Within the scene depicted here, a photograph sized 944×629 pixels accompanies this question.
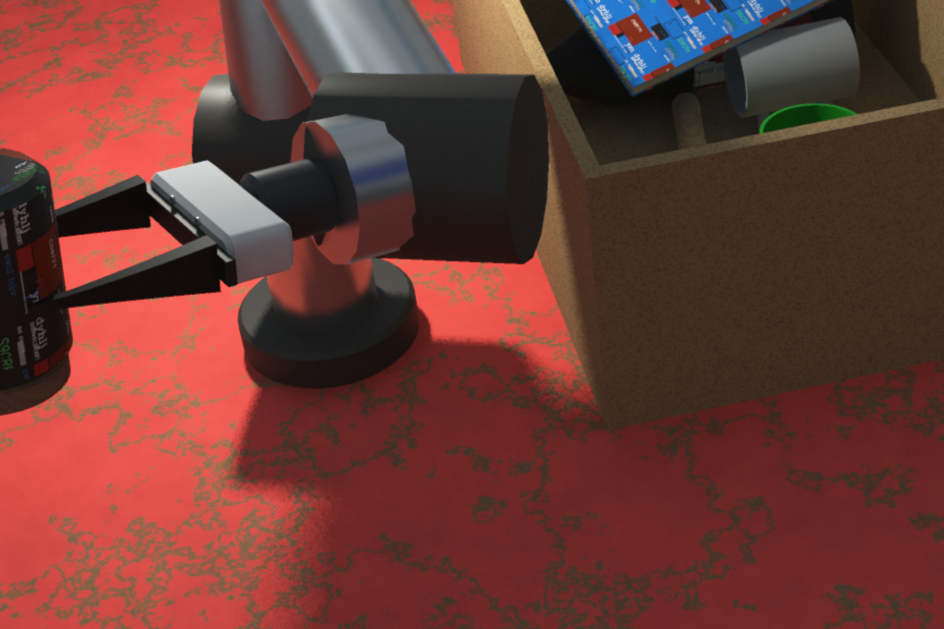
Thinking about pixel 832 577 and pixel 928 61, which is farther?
pixel 928 61

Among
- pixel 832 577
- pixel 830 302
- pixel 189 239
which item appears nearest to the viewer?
pixel 189 239

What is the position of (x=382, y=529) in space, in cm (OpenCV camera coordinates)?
(-6.3, 15.1, 122.8)

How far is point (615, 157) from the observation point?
158.1 centimetres

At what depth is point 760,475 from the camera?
48.38 inches

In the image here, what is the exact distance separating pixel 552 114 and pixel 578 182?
0.078m

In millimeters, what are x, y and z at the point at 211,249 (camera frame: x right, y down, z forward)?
(-135, -34, 903)

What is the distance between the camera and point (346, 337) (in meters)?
1.355

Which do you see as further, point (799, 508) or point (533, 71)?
point (533, 71)

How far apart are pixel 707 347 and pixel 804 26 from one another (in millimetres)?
417

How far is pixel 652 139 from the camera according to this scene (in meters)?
1.600

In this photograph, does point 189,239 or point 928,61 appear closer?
point 189,239

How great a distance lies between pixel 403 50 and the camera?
1031 millimetres

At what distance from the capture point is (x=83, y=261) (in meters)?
1.548

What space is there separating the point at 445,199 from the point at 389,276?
450 mm

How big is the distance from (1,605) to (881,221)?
26.37 inches

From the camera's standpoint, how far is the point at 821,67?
1.522 meters

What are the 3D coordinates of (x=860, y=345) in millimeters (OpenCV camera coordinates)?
(287, 23, 1285)

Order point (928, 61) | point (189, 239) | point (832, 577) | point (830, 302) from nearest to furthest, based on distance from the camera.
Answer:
1. point (189, 239)
2. point (832, 577)
3. point (830, 302)
4. point (928, 61)

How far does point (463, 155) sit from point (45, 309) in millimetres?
242

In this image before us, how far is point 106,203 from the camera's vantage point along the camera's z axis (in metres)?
0.967

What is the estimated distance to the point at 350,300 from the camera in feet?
4.449

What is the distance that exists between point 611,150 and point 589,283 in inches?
15.25
